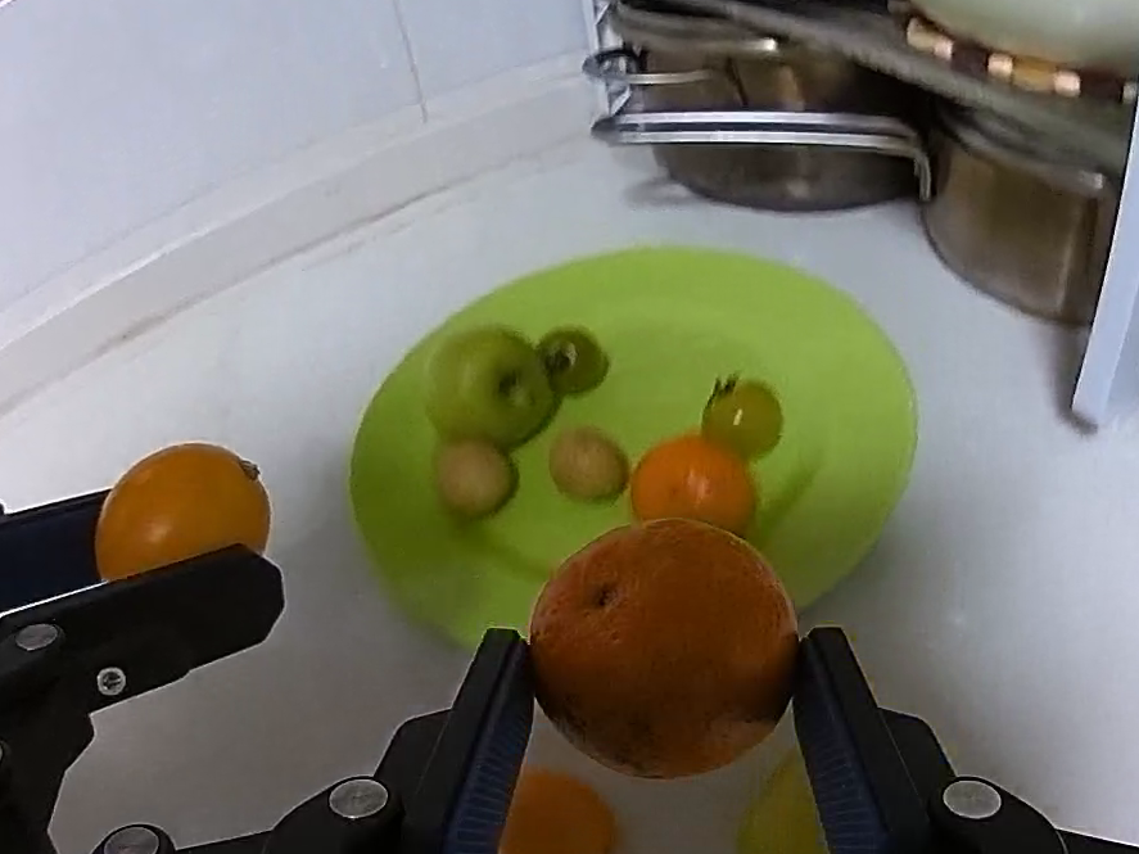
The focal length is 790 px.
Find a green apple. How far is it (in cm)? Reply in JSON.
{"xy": [491, 389], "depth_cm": 29.2}
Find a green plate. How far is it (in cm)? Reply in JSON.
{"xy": [683, 320], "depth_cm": 36.1}
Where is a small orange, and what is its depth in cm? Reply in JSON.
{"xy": [190, 500], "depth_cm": 12.1}
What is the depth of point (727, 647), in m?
0.107
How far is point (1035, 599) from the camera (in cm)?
24.3
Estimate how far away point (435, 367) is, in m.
0.299
